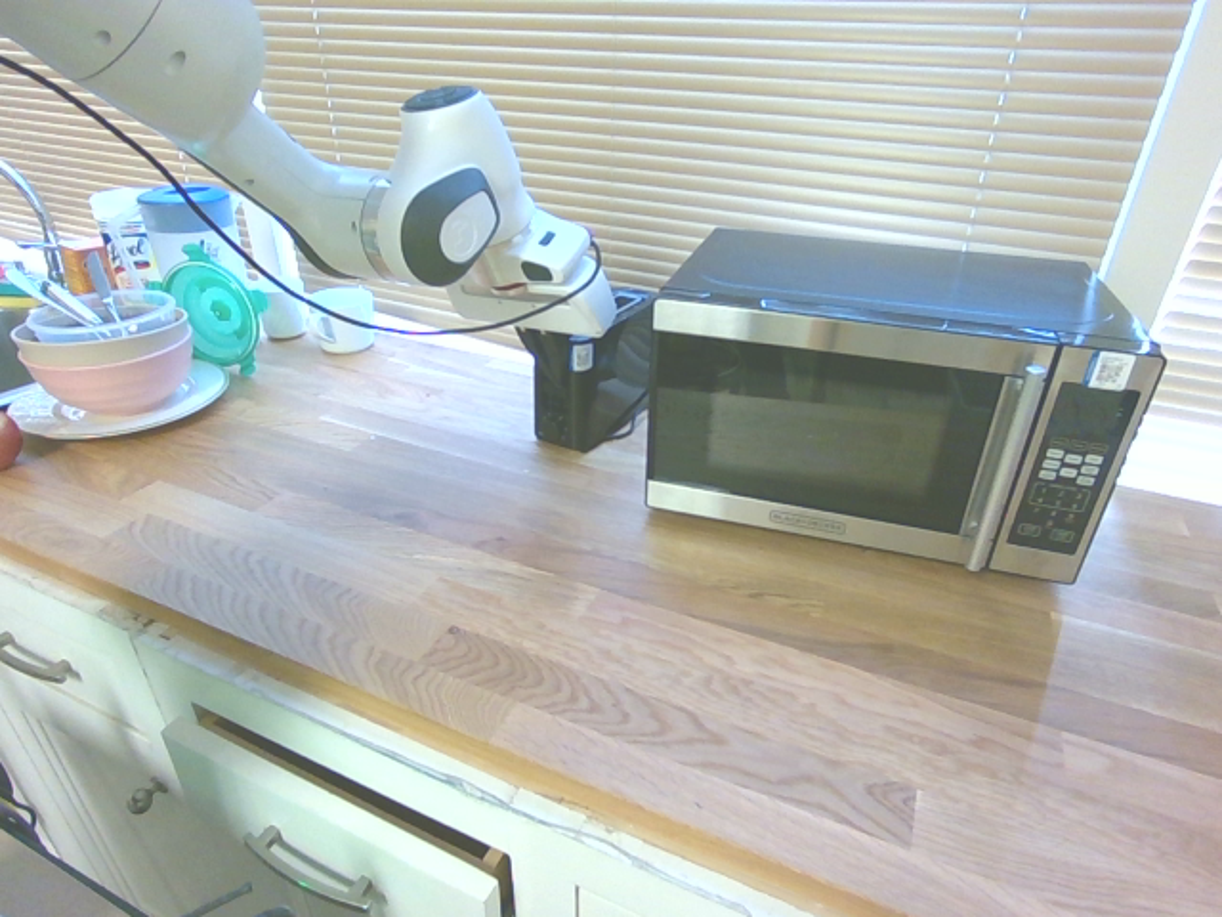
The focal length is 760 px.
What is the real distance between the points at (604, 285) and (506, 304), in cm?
11.9
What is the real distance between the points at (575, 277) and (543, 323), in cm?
8.9
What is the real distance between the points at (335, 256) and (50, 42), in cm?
27.4
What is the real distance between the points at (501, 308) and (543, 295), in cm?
6.7
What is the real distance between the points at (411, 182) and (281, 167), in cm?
10.6
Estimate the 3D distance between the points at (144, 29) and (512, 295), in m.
0.41
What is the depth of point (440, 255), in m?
0.62
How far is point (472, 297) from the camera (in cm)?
81.9
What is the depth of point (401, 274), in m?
0.63
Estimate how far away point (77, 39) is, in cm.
39.6
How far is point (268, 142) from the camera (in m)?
0.59
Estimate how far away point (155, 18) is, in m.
0.41
